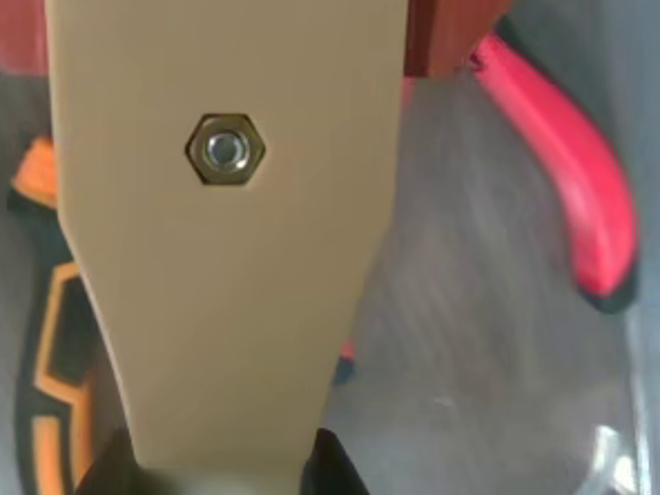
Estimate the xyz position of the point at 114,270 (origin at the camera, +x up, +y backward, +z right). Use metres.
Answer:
(-0.003, -0.076, -0.023)

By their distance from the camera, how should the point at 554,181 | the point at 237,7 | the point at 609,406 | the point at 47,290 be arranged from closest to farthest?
the point at 237,7 → the point at 47,290 → the point at 554,181 → the point at 609,406

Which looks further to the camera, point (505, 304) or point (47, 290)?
point (505, 304)

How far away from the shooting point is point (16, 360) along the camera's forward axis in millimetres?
161

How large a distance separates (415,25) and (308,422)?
4.6 centimetres

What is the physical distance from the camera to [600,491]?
212 millimetres

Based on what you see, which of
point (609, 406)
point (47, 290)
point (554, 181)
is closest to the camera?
point (47, 290)

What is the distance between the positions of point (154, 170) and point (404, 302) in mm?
115

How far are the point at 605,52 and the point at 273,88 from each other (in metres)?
0.126

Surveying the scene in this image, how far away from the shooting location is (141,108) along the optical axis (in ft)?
0.232

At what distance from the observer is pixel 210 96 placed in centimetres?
7.2

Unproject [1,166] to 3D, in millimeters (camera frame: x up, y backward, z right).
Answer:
(18, -148, -71)

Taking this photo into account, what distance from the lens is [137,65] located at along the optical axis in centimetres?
6.9

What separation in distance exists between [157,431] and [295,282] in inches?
0.97

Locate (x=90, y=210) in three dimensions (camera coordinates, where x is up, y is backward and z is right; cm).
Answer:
(0.4, -7.4, -2.5)

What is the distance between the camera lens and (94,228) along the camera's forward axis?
2.93 inches

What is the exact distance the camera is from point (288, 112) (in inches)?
2.91

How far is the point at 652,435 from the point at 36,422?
0.522 ft

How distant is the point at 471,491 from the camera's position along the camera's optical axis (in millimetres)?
201

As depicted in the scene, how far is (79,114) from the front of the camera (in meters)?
0.070

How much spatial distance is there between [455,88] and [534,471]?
4.08 inches

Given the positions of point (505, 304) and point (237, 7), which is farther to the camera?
point (505, 304)
